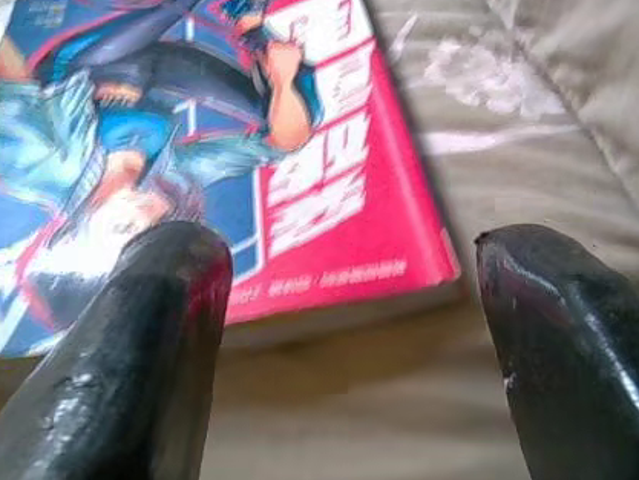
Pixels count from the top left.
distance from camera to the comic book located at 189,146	20.9 cm
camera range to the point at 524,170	19.6 cm
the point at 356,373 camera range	16.6 cm
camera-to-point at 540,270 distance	8.0 cm
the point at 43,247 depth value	18.8 cm
